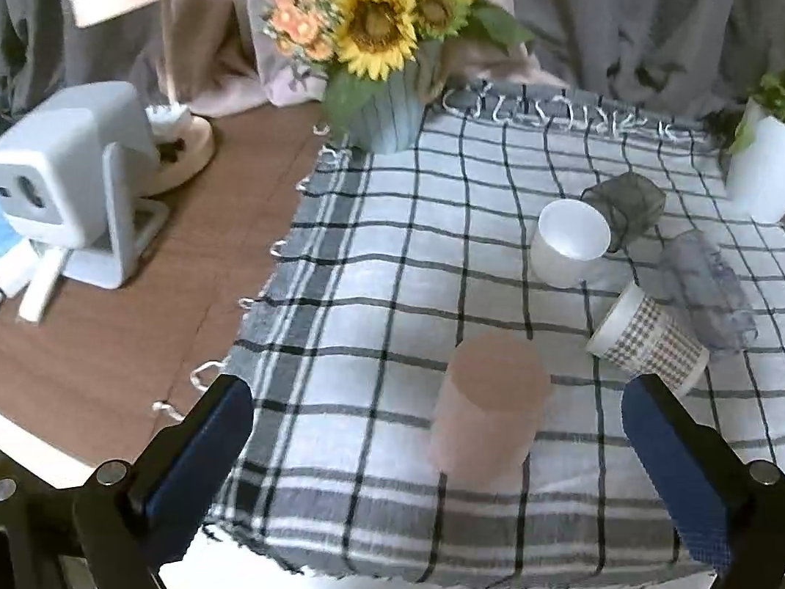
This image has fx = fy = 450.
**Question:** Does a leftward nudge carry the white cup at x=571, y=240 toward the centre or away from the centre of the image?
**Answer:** toward the centre

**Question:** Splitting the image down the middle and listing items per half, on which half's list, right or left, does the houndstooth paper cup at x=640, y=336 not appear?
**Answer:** left

